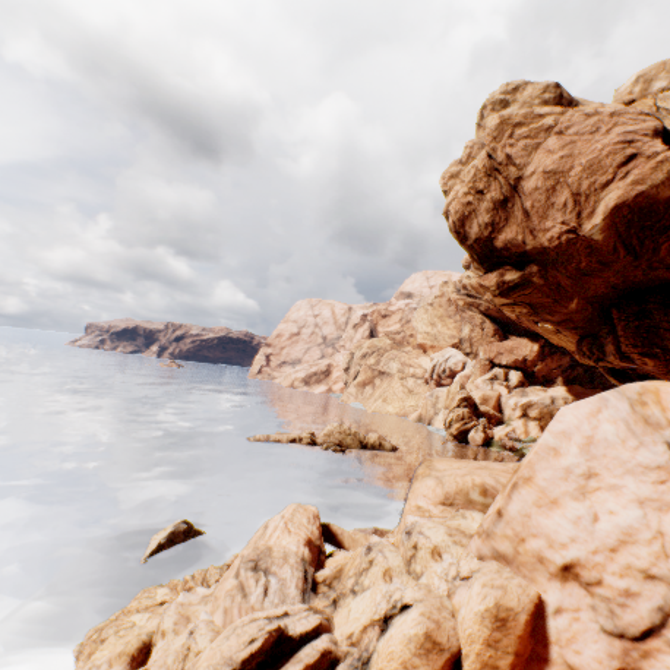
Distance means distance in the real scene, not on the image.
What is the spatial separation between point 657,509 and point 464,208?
36.7 m

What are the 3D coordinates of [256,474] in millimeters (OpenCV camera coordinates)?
(-6397, 11683, 38884)

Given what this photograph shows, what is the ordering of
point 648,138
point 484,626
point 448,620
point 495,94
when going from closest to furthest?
point 484,626, point 448,620, point 648,138, point 495,94

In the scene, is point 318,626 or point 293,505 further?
point 293,505

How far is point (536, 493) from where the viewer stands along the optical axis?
355 inches

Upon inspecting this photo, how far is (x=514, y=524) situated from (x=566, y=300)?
3436cm

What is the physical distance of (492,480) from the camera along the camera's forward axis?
11940 millimetres

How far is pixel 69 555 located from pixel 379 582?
18.4 metres

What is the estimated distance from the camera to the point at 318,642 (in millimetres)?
9512

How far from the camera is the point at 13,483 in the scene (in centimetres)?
3126

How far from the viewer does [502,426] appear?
65722mm

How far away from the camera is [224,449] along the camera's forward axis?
153 ft

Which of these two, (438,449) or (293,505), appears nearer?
(293,505)

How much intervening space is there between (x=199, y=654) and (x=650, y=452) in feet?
32.4

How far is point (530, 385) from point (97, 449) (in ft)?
205

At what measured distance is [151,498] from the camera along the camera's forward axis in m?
31.0

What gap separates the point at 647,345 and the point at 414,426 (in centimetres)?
4374

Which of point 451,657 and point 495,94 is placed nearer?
point 451,657

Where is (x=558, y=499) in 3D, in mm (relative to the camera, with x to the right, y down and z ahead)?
(4328, 3199, 8794)

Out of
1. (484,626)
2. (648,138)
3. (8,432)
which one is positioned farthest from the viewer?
(8,432)

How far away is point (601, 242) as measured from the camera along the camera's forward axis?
32321 millimetres

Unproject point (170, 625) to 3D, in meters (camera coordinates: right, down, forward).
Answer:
(-4.30, 7.67, 12.33)

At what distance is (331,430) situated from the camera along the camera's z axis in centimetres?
5353
